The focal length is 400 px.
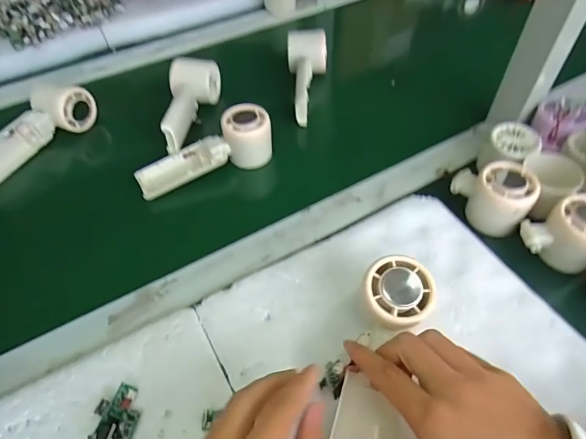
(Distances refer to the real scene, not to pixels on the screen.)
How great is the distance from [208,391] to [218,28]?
1.959 ft

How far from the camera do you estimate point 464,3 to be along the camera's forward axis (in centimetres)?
80.5

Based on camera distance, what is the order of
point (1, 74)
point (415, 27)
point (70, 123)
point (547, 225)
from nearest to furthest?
point (547, 225), point (70, 123), point (1, 74), point (415, 27)

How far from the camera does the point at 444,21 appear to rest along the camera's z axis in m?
0.837

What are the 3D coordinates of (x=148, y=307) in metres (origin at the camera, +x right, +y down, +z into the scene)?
(-0.135, 0.082, 0.378)

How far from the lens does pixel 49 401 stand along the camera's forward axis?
1.037ft

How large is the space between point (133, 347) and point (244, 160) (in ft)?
0.800

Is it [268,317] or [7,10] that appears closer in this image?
[268,317]

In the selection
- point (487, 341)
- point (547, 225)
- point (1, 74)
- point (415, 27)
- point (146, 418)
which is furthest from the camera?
point (415, 27)

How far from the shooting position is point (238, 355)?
1.102 ft

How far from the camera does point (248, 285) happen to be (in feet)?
1.235

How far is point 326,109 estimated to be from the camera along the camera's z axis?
863mm

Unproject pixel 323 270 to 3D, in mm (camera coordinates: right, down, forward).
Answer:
(29, 48, 383)

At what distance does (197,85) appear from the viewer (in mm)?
528

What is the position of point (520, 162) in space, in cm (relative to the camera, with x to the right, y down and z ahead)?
(23.4, -5.8, 41.4)

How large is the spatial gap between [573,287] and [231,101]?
2.293ft

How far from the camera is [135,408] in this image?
30.6 centimetres

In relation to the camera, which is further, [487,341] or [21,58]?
[21,58]

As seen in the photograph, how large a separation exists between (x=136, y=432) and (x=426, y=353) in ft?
0.710

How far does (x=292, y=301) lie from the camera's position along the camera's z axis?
14.29 inches

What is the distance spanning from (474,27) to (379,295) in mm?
746

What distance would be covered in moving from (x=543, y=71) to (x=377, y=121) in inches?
17.46

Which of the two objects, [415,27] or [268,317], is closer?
[268,317]
